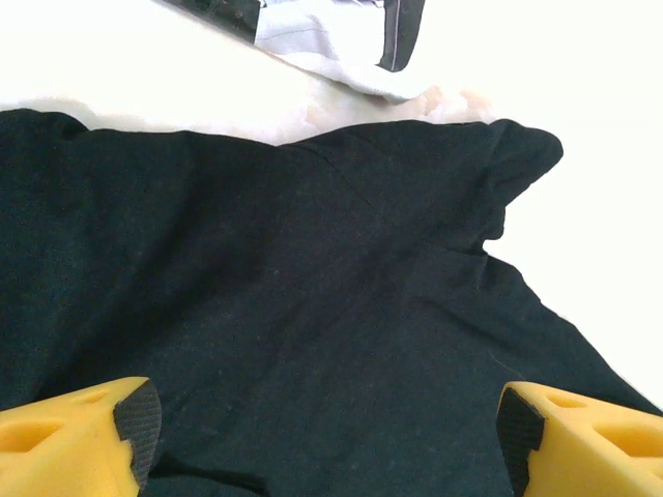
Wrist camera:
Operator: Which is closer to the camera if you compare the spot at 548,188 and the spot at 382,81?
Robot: The spot at 382,81
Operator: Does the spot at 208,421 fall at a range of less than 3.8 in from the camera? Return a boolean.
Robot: False
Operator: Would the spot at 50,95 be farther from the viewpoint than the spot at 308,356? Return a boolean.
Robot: False
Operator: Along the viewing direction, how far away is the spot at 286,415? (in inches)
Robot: Roughly 9 in
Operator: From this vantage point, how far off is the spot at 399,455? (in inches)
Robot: Roughly 10 in
